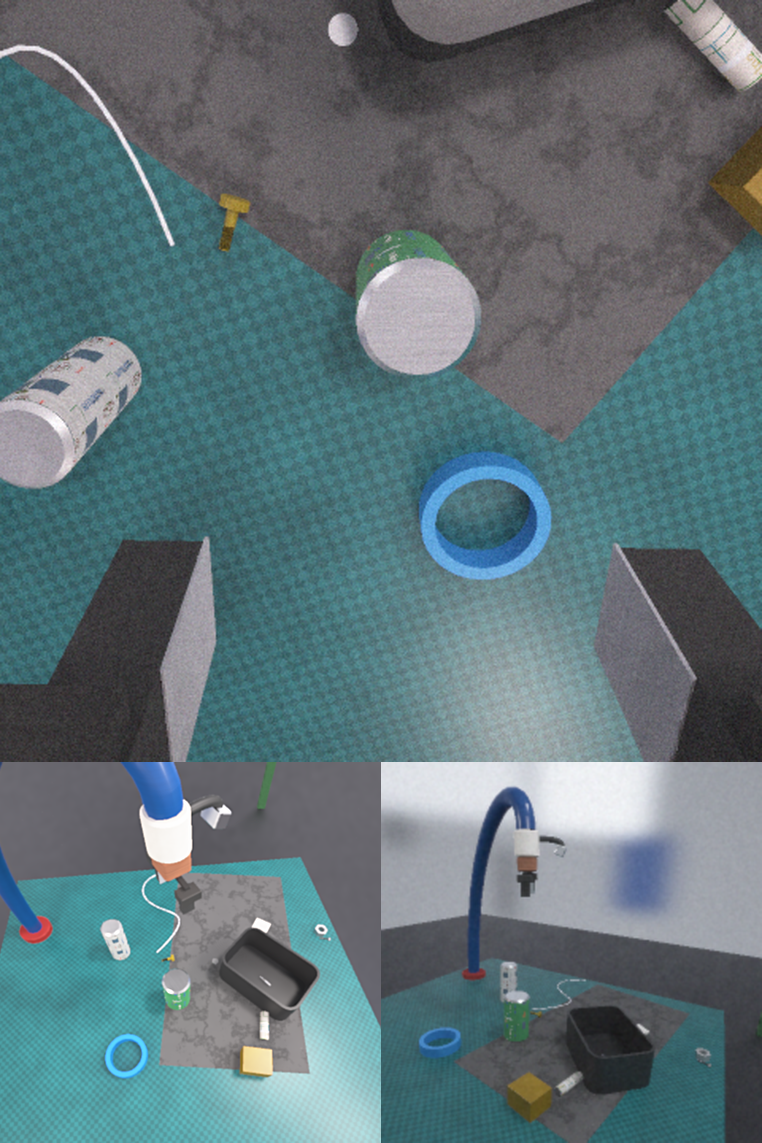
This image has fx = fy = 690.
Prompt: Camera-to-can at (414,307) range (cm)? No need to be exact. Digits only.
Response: 36

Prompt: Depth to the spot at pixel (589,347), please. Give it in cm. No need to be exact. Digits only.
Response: 50

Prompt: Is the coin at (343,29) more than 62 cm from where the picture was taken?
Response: no

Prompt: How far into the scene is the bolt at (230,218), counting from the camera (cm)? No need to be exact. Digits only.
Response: 45

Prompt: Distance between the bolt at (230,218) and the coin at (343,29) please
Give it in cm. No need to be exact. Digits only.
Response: 13

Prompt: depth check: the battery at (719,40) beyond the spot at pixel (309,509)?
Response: no

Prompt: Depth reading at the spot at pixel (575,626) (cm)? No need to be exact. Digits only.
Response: 58

